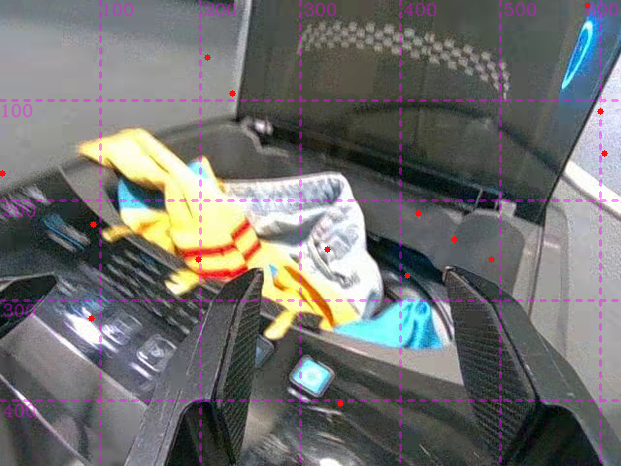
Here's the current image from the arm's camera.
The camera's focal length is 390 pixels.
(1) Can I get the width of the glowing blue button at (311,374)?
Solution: 0.019 m
